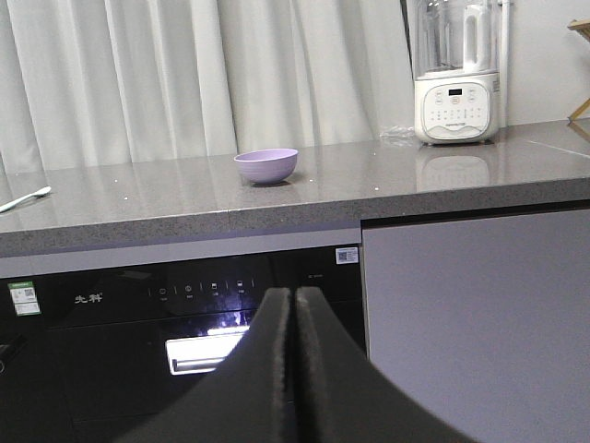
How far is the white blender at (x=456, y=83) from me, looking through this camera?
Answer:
43.7 in
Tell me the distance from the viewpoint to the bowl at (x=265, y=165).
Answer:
36.1 in
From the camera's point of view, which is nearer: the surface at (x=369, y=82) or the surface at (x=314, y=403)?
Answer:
the surface at (x=314, y=403)
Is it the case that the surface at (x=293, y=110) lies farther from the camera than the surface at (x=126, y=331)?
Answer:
yep
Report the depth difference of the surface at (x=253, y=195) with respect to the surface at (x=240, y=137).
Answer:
-20.7 in
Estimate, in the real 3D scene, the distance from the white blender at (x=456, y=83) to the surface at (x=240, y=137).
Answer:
24.9 in
